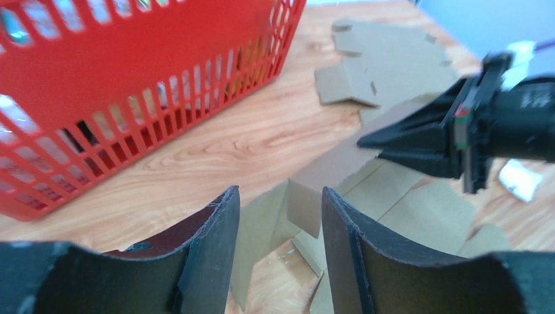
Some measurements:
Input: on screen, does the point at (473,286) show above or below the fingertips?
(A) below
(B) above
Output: (A)
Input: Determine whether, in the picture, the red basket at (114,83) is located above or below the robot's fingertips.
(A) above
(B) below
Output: (A)
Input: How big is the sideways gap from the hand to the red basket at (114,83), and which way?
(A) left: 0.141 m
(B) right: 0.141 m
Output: (A)
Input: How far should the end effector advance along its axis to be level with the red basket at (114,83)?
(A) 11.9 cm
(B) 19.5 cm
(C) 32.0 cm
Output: (A)
